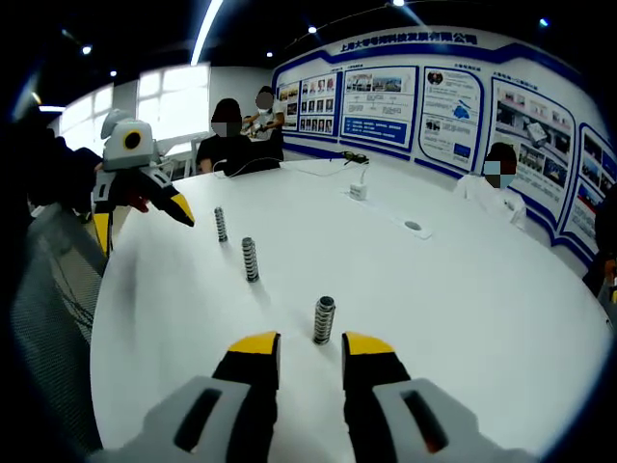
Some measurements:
Euclidean distance point (422, 83) to the spring at (323, 319): 241 cm.
camera-to-point (248, 106) distance: 385 cm.
point (288, 360) camera depth: 16 cm.
closer to camera (point (147, 166) vs the spring at (323, 319)): The spring at (323, 319).
